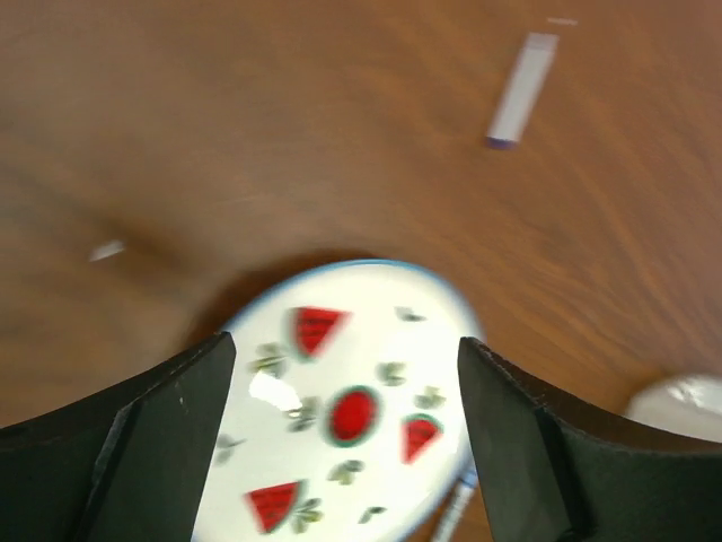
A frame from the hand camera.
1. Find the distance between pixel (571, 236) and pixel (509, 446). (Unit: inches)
about 12.1 in
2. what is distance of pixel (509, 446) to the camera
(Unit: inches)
about 3.8 in
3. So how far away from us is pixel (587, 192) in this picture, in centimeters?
about 36.2 cm
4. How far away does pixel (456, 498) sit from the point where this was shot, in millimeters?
about 347 mm
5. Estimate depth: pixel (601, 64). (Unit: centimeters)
about 34.0 cm
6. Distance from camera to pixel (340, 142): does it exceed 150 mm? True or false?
true
